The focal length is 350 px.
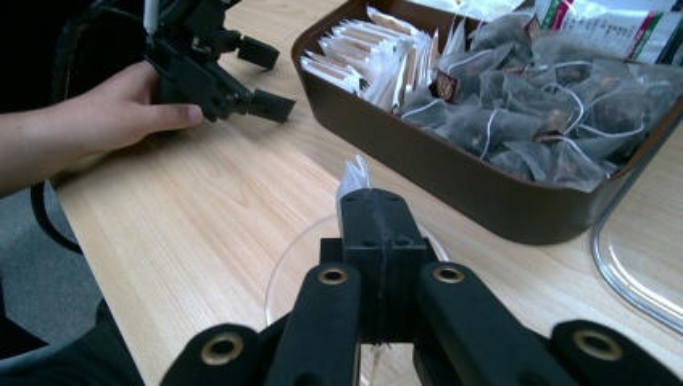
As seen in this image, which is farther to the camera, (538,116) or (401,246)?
(538,116)

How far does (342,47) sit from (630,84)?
20.0 cm

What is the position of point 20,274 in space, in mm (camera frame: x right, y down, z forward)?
(-1065, 271, 1156)

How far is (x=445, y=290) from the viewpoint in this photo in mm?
67

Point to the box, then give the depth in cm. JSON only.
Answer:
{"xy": [450, 172], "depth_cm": 21.4}

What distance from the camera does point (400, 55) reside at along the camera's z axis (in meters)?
0.272

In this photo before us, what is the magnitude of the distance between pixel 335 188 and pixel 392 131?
0.070 metres

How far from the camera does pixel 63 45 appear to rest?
0.953ft

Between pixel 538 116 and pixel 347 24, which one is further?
pixel 347 24

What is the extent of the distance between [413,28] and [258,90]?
5.61 inches

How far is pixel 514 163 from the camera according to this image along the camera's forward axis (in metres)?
0.186

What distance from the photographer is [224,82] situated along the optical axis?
0.289 m

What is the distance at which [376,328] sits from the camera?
82 millimetres

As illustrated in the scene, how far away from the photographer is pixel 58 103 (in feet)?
1.012

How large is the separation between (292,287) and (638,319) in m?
0.196

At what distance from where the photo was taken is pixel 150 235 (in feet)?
0.949

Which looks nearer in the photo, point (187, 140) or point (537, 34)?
point (537, 34)

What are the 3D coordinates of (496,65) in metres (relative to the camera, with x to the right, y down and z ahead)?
(0.098, -0.080, 0.218)

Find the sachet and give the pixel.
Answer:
(351, 174)
